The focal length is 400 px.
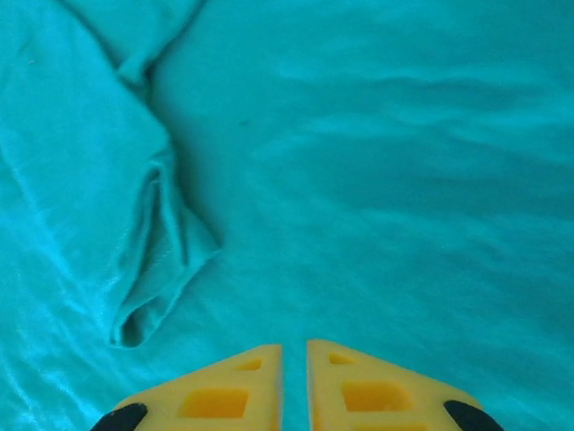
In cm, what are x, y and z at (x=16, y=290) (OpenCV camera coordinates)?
(-15.5, 4.3, 22.8)

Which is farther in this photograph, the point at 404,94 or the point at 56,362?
the point at 56,362

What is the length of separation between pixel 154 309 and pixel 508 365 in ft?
0.45

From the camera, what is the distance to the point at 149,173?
0.15 m

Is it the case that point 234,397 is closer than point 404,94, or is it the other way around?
point 234,397

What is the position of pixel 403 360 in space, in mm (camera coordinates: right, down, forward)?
(38, 47, 128)

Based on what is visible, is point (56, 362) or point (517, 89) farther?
point (56, 362)

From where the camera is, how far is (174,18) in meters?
0.17

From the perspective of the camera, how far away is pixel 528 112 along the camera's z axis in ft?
0.35

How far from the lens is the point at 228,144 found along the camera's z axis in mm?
156

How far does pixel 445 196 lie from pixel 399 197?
0.045 feet

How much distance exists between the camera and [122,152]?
0.592ft

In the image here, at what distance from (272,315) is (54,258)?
13.2 centimetres

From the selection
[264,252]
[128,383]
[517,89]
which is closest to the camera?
[517,89]

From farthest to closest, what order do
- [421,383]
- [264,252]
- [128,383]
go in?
[128,383], [264,252], [421,383]

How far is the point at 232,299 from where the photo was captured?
6.22 inches

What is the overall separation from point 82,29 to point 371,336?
0.19 metres

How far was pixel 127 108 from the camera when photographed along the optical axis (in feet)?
0.58

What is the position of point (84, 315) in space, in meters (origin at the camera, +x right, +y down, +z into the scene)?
(-0.102, 0.050, 0.200)

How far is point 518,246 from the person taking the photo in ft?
0.36

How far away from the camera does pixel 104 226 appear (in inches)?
7.36

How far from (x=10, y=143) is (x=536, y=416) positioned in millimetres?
271

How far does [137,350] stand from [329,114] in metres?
0.14
